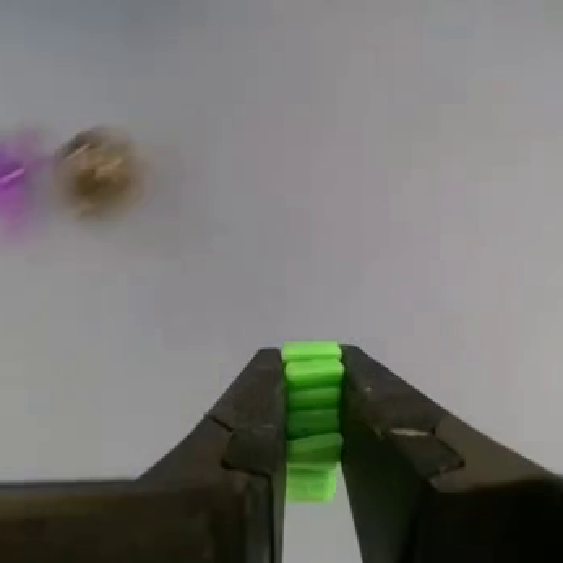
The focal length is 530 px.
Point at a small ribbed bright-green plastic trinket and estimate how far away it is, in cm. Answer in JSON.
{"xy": [309, 419], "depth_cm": 9.4}
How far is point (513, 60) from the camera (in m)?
0.155
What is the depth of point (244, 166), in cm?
14.9
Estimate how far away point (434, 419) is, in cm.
7.4
